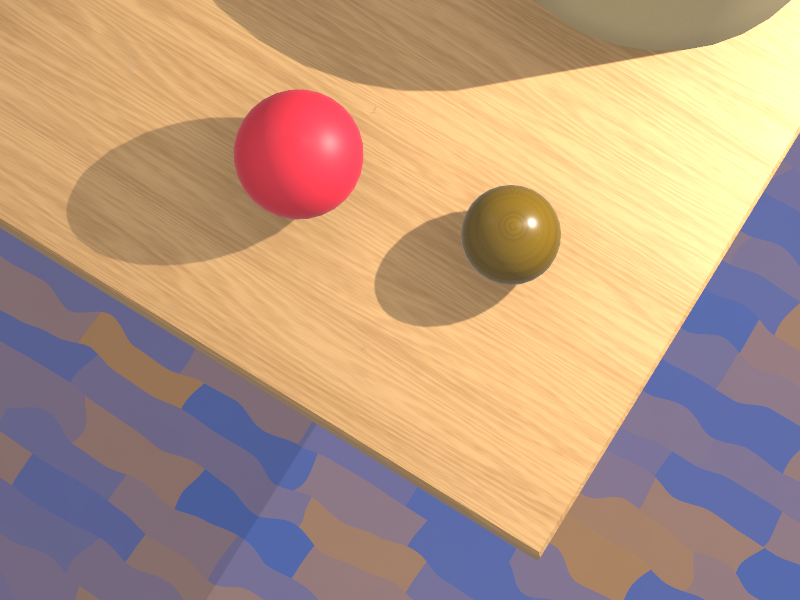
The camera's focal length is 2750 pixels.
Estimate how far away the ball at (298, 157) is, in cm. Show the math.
Physical span ≈ 6.5 cm
Endpoints: (298, 90), (298, 218)
Apparent span = 218 - 90 = 128 px
Distance = focal length * physical span / apparent span = 2750 * 6.5 / 128 = 139.6 cm
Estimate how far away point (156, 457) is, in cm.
220.8
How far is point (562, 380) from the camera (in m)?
1.425
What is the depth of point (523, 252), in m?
1.387
